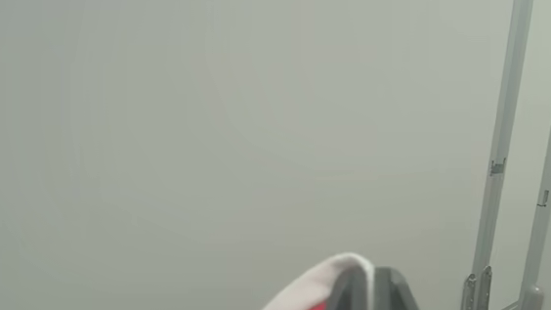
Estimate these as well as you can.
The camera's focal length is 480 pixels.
**Question:** Need depth of the point at 106,22 from the camera.
A. 49.6 cm
B. 31.2 cm
C. 19.6 cm
D. 12.3 cm
**Answer:** A

**Question:** Compute the depth of the point at 209,3 in camera coordinates.
A. 34.0 cm
B. 54.2 cm
**Answer:** B

**Question:** how far away is the point at 74,243 from the camera in this shot
A. 49.9 cm
B. 104.5 cm
C. 218.7 cm
**Answer:** A

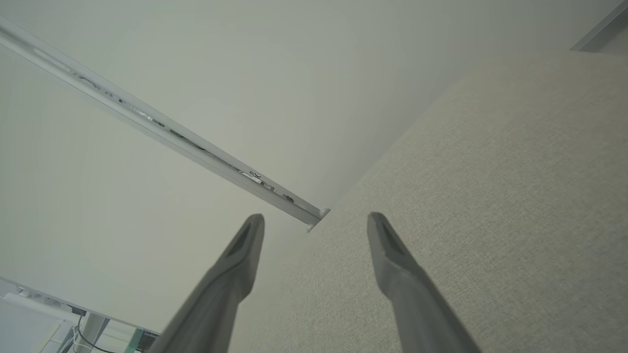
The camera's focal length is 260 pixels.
**Question:** Need depth of the point at 246,250 from the camera.
A. 5.4 cm
B. 8.6 cm
**Answer:** B

**Question:** Compute the depth of the point at 590,319 in camera coordinates.
A. 13.5 cm
B. 7.1 cm
**Answer:** A

**Question:** how far away is the point at 290,99 from the camera in this shot
A. 37.6 cm
B. 67.3 cm
**Answer:** B

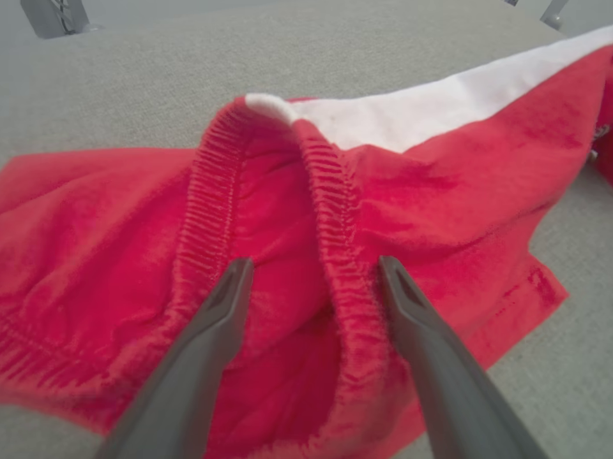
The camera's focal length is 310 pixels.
**Question:** Need depth of the point at 183,49 from the camera.
A. 22.0 cm
B. 38.7 cm
**Answer:** A

**Question:** Compute the depth of the point at 579,343 in camera coordinates.
A. 25.3 cm
B. 8.1 cm
C. 14.3 cm
D. 4.6 cm
**Answer:** C

**Question:** how far away is the point at 234,90 from the camera in this shot
A. 5.5 cm
B. 10.4 cm
C. 19.7 cm
**Answer:** C

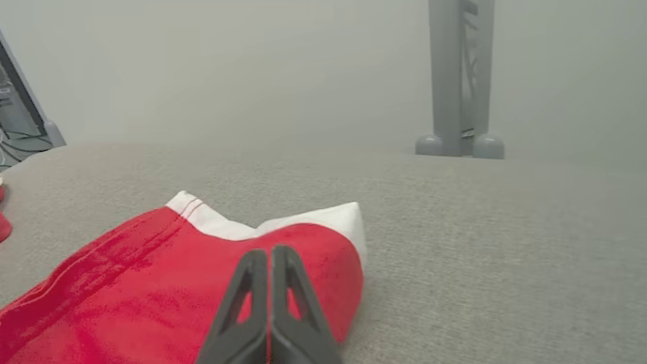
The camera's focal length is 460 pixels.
**Question:** Need depth of the point at 418,30 from the camera.
A. 28.6 cm
B. 61.9 cm
**Answer:** B

**Question:** Compute the depth of the point at 118,282 in camera coordinates.
A. 45.3 cm
B. 21.7 cm
**Answer:** B

**Question:** how far away is the point at 240,98 from the camera in this shot
A. 27.5 cm
B. 136.1 cm
C. 79.8 cm
D. 46.8 cm
**Answer:** C

